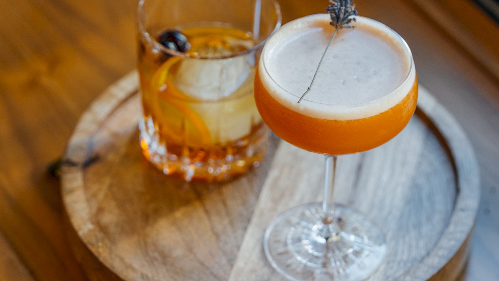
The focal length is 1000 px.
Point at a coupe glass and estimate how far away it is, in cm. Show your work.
Position in the image: (308, 130)
Opposite edges: (324, 278), (328, 16)
Size in the image = √((328 - 324)² + (278 - 16)²) = 262 px
Real size ≈ 15.7 cm
Distance = focal length · real size / size in the image = 1000 · 15.7 / 262 = 59.9 cm
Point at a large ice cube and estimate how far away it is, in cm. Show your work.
Position in the image: (211, 77)
Opposite edges: (174, 83), (250, 69)
Size in the image = √((250 - 174)² + (83 - 69)²) = 77 px
Real size ≈ 5.1 cm
Distance = focal length · real size / size in the image = 1000 · 5.1 / 77 = 66.2 cm
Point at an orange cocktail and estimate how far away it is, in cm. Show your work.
Position in the image: (346, 113)
Opposite edges: (257, 102), (416, 89)
Size in the image = √((416 - 257)² + (102 - 89)²) = 160 px
Real size ≈ 9.1 cm
Distance = focal length · real size / size in the image = 1000 · 9.1 / 160 = 56.9 cm
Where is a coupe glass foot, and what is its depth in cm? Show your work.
Position in the image: (324, 245)
Opposite edges: (263, 241), (385, 248)
Size in the image = √((385 - 263)² + (248 - 241)²) = 122 px
Real size ≈ 7.9 cm
Distance = focal length · real size / size in the image = 1000 · 7.9 / 122 = 64.8 cm
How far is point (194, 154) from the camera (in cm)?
69.3
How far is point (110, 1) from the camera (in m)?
0.85
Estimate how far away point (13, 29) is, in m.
0.82
